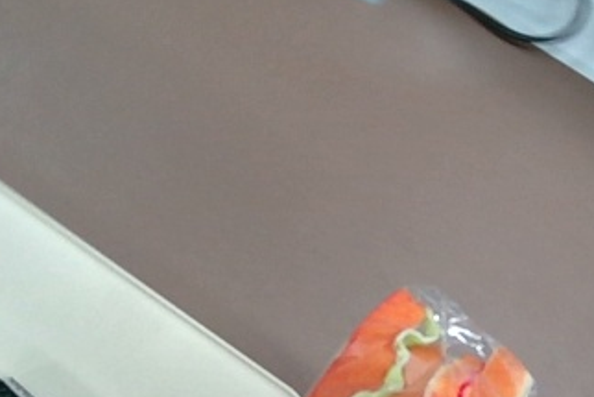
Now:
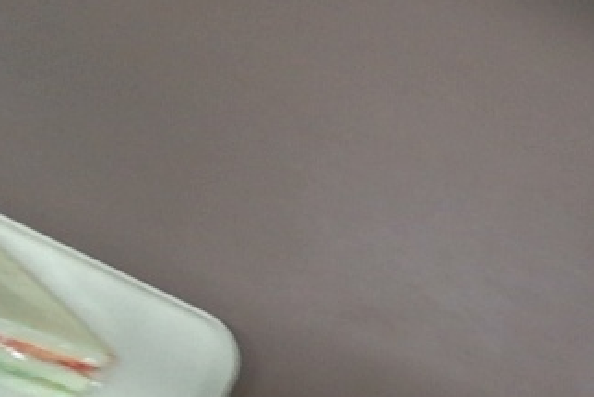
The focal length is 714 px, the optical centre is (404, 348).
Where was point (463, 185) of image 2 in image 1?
[535, 310]
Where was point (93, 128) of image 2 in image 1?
[223, 215]
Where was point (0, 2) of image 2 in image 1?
[169, 104]
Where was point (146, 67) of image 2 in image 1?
[278, 172]
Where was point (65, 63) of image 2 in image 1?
[211, 160]
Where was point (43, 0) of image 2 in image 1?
[204, 107]
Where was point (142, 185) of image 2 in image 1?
[256, 269]
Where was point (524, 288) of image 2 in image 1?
out of view
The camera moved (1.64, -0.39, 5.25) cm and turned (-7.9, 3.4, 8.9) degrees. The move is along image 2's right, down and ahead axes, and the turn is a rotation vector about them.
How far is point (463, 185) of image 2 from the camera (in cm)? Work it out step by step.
In image 1: (535, 310)
Lens distortion: small
With the camera's turn undone = (535, 310) rotated by (7.9, -3.4, -8.9) degrees = (479, 194)
Disparity in x = 479 - 463 = 16 px
Pixels from centre = 479 - 404 = 75 px
Depth = (focal length * move right - pixels from centre * move ahead) / disparity = (714 * 1.64 - 75 * 5.25) / 16 = (1170.96 - 393.75) / 16 = 777.21 / 16 = 48.6 cm
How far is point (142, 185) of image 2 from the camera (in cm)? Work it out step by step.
In image 1: (256, 269)
Lens distortion: small
With the camera's turn undone = (256, 269) rotated by (7.9, -3.4, -8.9) degrees = (189, 194)
Disparity in x = 189 - 142 = 47 px
Pixels from centre = 189 - 404 = -215 px
Depth = (focal length * move right - pixels from centre * move ahead) / disparity = (714 * 1.64 - (-215) * 5.25) / 47 = (1170.96 - (-1128.75)) / 47 = 2299.71 / 47 = 48.9 cm
